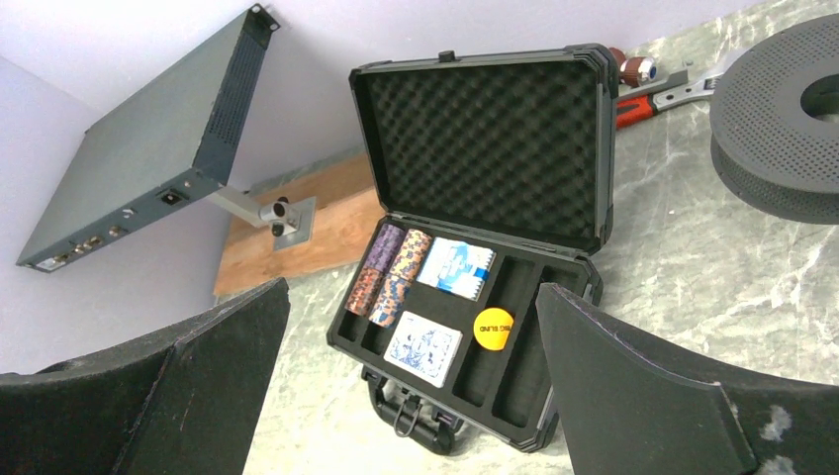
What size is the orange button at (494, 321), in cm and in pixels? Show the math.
Real size ≈ 4.9 cm
Endpoints: (484, 347), (500, 308)
Apparent size = √((500 - 484)² + (347 - 308)²) = 42 px
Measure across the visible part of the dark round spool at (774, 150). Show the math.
Real size ≈ 18.7 cm
Endpoints: (774, 35), (774, 215)
Apparent size = 215 - 35 = 180 px
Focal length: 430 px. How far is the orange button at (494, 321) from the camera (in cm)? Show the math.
Depth = focal length × real size / apparent size = 430 × 4.9 / 42 = 50.2 cm
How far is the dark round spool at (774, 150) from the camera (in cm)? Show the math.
Depth = focal length × real size / apparent size = 430 × 18.7 / 180 = 44.7 cm
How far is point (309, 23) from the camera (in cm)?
61.5
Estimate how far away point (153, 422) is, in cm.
7.7
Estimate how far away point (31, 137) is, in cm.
72.2
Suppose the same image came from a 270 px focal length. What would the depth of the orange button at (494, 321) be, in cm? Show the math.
Depth = focal length × real size / apparent size = 270 × 4.9 / 42 = 31.5 cm
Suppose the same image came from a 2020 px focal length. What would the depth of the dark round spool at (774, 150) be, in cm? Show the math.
Depth = focal length × real size / apparent size = 2020 × 18.7 / 180 = 209.9 cm
